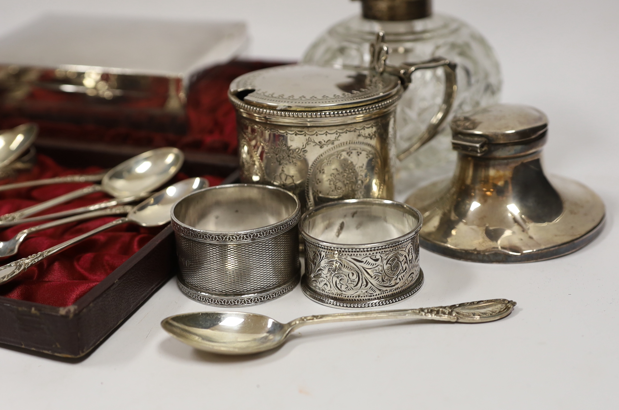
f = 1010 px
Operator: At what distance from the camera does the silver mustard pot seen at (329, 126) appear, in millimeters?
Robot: Roughly 355 millimeters.
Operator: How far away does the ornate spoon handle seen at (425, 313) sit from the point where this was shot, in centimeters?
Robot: Somewhere near 33.3 centimeters.
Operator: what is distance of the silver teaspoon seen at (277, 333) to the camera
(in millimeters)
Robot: Around 328 millimeters.
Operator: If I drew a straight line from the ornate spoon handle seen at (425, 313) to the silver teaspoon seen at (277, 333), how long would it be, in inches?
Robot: Roughly 1.9 inches in a straight line.
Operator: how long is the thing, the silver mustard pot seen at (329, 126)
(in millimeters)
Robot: About 79 millimeters.
